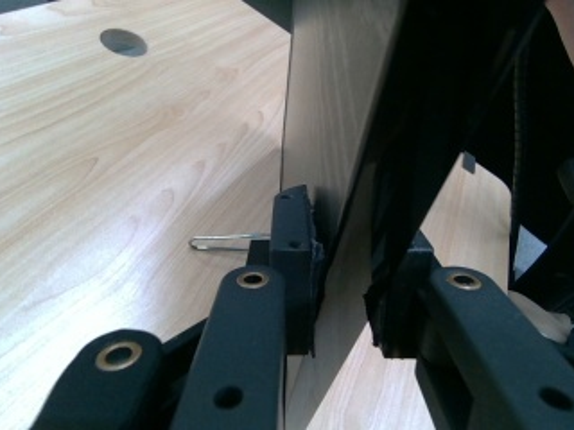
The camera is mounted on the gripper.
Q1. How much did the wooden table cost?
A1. Can't tell from the photo

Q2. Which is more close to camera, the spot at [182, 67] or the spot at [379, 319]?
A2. the spot at [379, 319]

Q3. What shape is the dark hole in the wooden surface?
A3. Round, looking oval here

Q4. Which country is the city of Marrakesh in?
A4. Marrakesh is in Morocco.

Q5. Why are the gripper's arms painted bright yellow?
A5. The gripper's arms aren't yellow; they are a dark, nearly black colour.

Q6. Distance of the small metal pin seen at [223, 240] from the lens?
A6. 12.9 in

